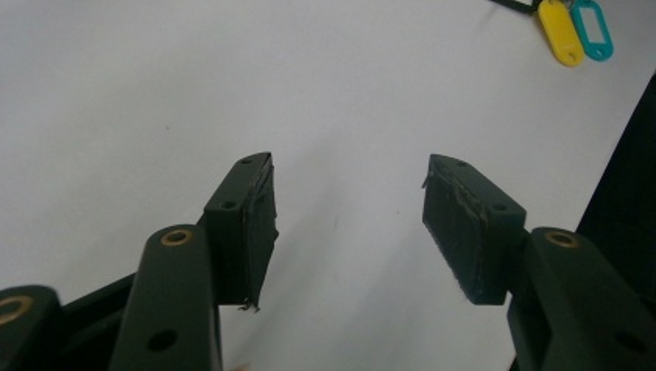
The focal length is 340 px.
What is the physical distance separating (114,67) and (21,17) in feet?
0.170

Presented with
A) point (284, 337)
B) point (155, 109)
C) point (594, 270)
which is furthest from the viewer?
point (155, 109)

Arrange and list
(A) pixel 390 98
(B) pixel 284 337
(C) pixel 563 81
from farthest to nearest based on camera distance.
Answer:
(C) pixel 563 81
(A) pixel 390 98
(B) pixel 284 337

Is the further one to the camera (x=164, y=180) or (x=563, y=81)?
(x=563, y=81)

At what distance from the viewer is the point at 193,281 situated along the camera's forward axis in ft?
0.206

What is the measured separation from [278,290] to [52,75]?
0.482ft

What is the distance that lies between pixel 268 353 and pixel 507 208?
0.108m

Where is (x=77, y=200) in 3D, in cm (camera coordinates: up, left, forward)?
(-0.6, 10.7, 14.4)

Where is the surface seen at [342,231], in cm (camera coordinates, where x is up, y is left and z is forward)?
(-2.1, -0.7, 15.8)

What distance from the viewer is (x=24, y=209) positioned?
0.459ft

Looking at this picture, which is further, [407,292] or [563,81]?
[563,81]

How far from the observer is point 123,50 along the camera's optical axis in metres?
0.169

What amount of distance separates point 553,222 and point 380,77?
0.121 metres

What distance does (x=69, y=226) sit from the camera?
14.1 cm

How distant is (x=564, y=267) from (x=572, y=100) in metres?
0.187

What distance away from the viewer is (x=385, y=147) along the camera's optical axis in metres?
0.175

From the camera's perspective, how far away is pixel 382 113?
181mm

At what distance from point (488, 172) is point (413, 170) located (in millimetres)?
43

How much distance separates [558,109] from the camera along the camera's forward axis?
0.201 meters

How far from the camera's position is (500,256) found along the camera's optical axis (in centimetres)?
7.9

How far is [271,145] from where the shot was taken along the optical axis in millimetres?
165

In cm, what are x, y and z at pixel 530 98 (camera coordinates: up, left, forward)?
(5.2, -12.1, 20.0)

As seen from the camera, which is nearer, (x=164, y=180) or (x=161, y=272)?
(x=161, y=272)
